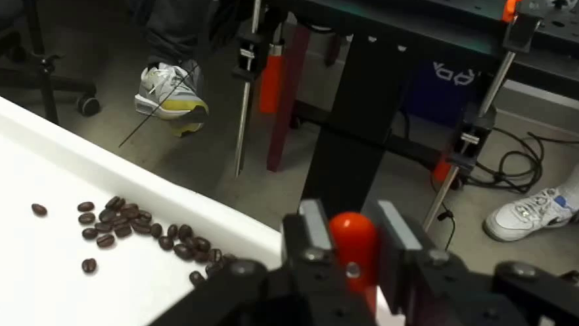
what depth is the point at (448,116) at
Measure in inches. 74.3
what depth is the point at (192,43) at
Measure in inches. 45.2
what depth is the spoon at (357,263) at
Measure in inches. 6.1
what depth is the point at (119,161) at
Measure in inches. 12.8
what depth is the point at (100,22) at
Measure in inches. 77.1
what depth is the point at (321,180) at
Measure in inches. 24.8
